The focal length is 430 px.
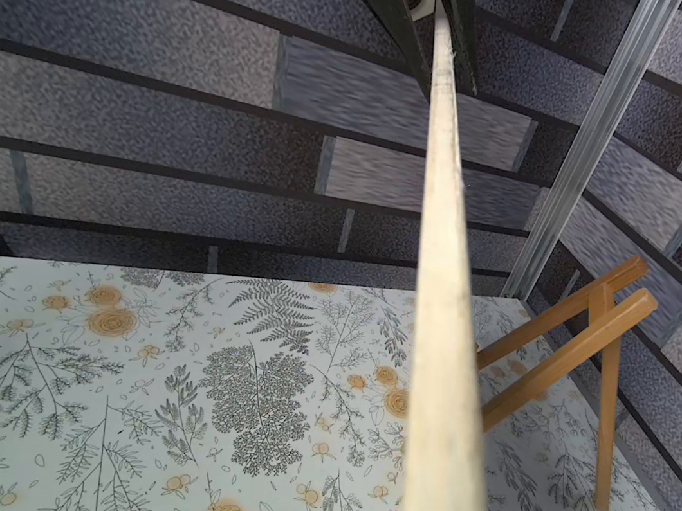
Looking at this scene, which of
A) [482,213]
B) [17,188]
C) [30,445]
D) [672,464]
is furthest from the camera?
[482,213]

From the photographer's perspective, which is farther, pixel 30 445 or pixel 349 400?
pixel 349 400

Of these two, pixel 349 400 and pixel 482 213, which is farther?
pixel 482 213

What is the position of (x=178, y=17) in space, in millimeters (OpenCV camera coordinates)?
(-151, -219, 512)

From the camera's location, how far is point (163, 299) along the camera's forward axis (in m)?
0.548

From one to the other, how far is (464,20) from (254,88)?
0.379 m

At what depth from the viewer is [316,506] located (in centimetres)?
37.5

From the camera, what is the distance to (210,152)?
0.587 metres

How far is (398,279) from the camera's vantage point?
2.381 feet

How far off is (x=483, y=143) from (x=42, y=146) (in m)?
0.517

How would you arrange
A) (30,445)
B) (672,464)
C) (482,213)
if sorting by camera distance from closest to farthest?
(30,445) < (672,464) < (482,213)

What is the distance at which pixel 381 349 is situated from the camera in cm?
55.3

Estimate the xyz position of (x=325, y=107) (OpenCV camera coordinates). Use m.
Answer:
(-0.011, -0.167, 0.568)

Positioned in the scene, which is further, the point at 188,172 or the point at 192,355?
the point at 188,172

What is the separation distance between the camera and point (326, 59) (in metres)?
0.540

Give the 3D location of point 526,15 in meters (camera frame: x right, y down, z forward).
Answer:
(0.235, -0.283, 0.532)

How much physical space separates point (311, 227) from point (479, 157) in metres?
0.262

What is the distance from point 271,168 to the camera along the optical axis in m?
0.603

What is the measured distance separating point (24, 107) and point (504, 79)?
1.749ft

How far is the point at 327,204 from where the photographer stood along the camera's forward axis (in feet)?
2.092

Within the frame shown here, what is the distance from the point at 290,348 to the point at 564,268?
0.464 meters

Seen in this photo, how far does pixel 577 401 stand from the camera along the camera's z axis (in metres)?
0.544

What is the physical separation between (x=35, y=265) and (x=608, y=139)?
2.452ft
